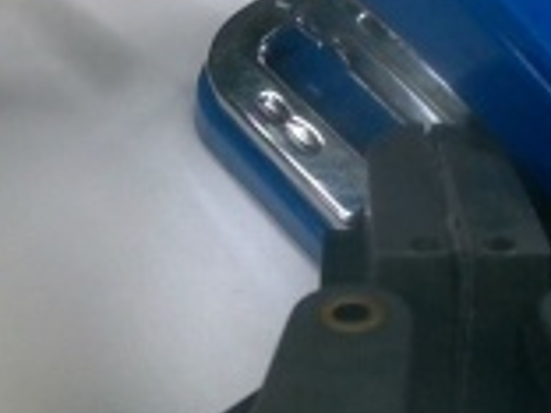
The depth of the spot at 245,231 is 12.9 cm.
Between the spot at 40,8 and the spot at 15,287, the distance is 6.5 cm.
A straight line from the spot at 135,12 to the spot at 245,231 would be 5.9 cm long.
Behind the spot at 30,305, at a greater camera distance, sits the spot at 135,12, by 3.3 cm.
